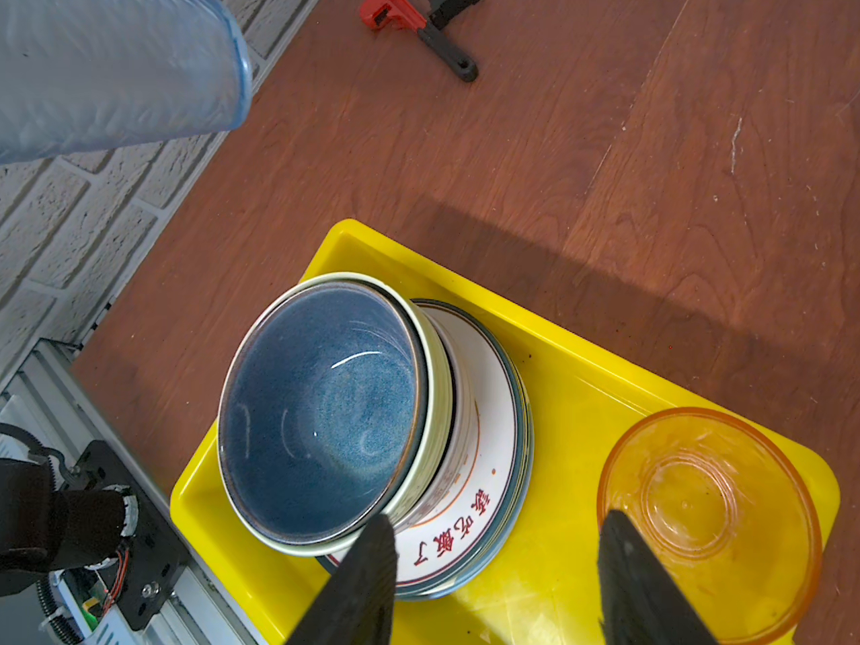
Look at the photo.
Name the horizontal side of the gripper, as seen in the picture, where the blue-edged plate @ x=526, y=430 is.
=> Right
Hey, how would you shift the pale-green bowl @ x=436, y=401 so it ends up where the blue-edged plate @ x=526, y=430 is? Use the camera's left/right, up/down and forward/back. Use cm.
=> Right 5.4cm; down 3.6cm; forward 6.7cm
